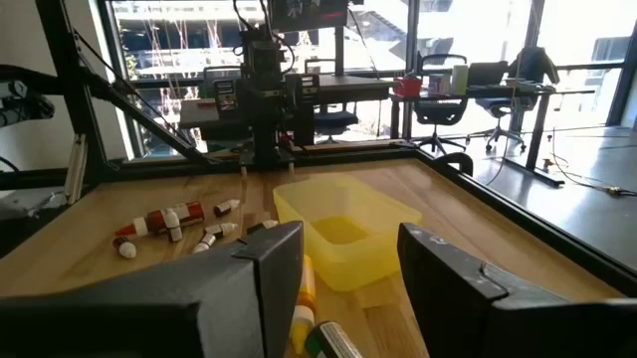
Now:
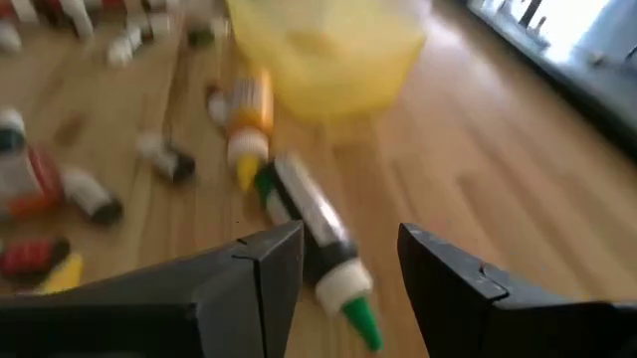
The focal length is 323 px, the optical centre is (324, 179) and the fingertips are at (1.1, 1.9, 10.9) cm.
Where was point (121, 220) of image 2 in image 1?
out of view
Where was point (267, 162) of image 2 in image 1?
[314, 328]
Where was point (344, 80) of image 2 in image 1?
[366, 256]
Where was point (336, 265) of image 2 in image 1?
out of view
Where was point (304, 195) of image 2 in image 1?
[343, 352]
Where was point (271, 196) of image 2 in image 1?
[319, 355]
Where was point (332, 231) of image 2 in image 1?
out of view
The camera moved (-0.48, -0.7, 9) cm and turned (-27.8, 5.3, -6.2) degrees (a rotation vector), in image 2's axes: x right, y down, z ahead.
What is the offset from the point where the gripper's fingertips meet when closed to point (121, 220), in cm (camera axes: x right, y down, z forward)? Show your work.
Match in image 1: out of view, so can't triangulate
Depth ≈ 19.9 cm
Right of the camera = (x - centre x) × depth / focal length = (121 - 324) × 19.9 / 323 = -12.5 cm
Down from the camera = (y - centre y) × depth / focal length = (220 - 179) × 19.9 / 323 = 2.5 cm
From the fingertips = (right, down, depth) - fingertips = (-12.5, 2.5, 19.9) - (1.1, 1.9, 10.9) = (-13.6, 0.6, 9.0) cm
Between the fingers? no
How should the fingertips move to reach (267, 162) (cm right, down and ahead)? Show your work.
Match in image 1: (314, 328)
Lens distortion: small
Corrected for the turn = (314, 328) rotated by (27.8, -5.3, 6.2) degrees = (279, 159)
Parallax in x = 279 - 267 = 12 px
Pixels from centre = 279 - 324 = -45 px
Depth = (focal length × move right - pixels from centre × move ahead) / parallax = (323 × (-0.48) - (-45) × 9) / 12 = (-155.04 - (-405)) / 12 = 249.96 / 12 = 20.8 cm
Right of the camera = (x - centre x) × depth / focal length = (267 - 324) × 20.8 / 323 = -3.7 cm
Down from the camera = (y - centre y) × depth / focal length = (162 - 179) × 20.8 / 323 = -1.1 cm
From the fingertips = (right, down, depth) - fingertips = (-3.7, -1.1, 20.8) - (1.1, 1.9, 10.9) = (-4.8, -3.0, 9.9) cm
Between the fingers? no
